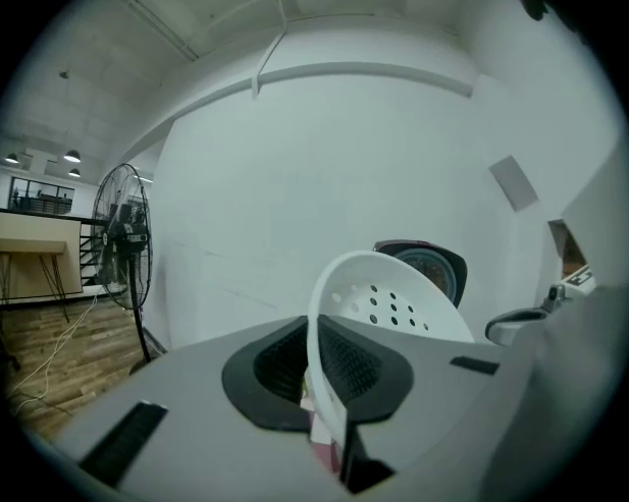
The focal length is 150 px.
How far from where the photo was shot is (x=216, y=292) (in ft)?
2.250

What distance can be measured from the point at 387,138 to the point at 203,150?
104.4cm

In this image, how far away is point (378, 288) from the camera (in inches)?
7.25

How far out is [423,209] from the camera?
0.486 metres

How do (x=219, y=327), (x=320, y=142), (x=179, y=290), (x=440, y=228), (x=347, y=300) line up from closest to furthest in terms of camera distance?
(x=347, y=300), (x=440, y=228), (x=320, y=142), (x=219, y=327), (x=179, y=290)

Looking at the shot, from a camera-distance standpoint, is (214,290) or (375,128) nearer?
(375,128)

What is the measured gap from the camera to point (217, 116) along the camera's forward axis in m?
0.712

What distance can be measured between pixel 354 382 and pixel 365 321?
0.305ft

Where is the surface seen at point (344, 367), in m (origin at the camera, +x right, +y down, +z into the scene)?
(0.017, 0.068, 0.078)

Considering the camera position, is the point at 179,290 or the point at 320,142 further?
the point at 179,290

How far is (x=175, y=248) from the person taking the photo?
769 millimetres

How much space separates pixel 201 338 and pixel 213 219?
706mm

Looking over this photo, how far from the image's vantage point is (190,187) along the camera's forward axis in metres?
0.743

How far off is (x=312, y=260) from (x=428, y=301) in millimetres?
434

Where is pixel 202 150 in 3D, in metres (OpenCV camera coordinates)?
(-0.713, -0.638, 0.729)

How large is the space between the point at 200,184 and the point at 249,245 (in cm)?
52.6

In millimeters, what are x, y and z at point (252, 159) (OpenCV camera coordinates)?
(-300, -442, 639)

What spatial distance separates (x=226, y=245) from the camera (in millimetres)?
669

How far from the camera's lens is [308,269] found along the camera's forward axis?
1.912ft

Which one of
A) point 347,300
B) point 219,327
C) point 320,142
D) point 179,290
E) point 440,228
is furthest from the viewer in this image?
point 179,290

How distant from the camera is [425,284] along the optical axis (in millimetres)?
182

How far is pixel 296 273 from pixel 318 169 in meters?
0.426

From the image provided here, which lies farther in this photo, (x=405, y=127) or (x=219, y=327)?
(x=219, y=327)
